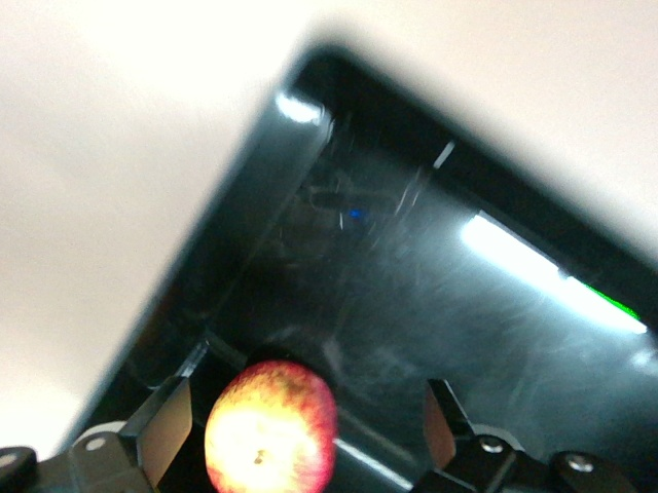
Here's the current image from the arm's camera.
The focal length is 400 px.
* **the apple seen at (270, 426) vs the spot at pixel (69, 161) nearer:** apple seen at (270, 426)
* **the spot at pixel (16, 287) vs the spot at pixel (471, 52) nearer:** spot at pixel (471, 52)
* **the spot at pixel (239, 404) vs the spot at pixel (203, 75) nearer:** spot at pixel (239, 404)
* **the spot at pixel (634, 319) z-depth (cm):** 23.8
